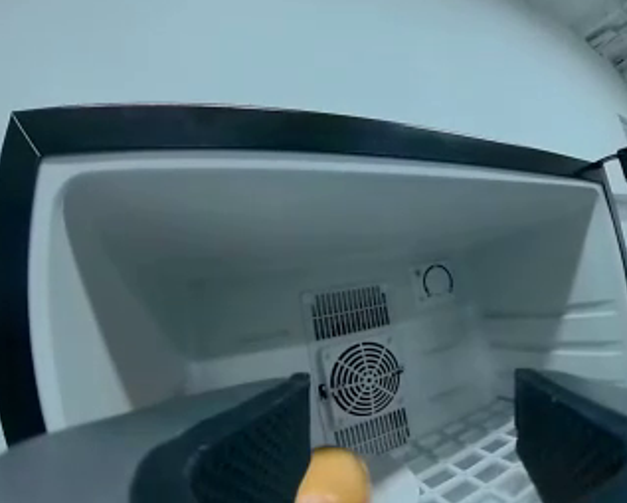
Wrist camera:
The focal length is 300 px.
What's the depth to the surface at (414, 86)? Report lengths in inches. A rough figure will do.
It's 37 in away.
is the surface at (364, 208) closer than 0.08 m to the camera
no
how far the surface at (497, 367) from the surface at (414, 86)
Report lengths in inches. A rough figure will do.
Approximately 38 in.
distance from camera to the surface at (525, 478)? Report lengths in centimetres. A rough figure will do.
I'd say 17 cm.
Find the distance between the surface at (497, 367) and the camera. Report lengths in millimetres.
Somewhere near 335 mm.
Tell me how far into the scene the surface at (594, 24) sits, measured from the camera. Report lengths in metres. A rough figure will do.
It's roughly 1.30 m from the lens.
